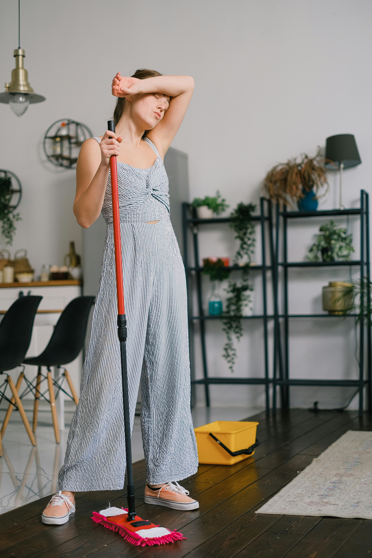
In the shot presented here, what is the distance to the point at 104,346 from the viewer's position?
1.93m

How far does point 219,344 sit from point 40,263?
1850mm

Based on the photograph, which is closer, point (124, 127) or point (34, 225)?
point (124, 127)

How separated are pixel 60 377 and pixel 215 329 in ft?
4.87

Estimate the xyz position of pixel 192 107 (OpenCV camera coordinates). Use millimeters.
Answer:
(57, -1427, 4820)

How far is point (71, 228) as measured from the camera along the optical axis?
5230mm

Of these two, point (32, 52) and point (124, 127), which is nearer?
point (124, 127)

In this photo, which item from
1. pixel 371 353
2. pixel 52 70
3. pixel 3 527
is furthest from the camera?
pixel 52 70

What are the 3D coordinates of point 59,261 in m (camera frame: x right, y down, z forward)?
(-1.15, -0.16, 5.27)

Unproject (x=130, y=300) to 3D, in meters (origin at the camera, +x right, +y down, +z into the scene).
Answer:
(-0.19, 0.07, 1.95)

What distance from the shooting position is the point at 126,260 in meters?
1.96

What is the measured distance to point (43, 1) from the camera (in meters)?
5.46

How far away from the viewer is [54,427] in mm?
3326

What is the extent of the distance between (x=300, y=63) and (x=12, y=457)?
350cm

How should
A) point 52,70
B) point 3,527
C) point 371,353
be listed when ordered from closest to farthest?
point 3,527
point 371,353
point 52,70

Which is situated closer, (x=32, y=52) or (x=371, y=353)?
(x=371, y=353)

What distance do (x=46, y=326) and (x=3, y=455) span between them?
1.58 meters

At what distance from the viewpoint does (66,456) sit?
192 centimetres

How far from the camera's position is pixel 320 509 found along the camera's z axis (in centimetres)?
199

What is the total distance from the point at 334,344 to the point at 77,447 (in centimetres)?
288

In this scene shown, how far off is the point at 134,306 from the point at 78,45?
13.4ft

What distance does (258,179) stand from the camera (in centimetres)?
462

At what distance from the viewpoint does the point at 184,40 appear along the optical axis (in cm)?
484
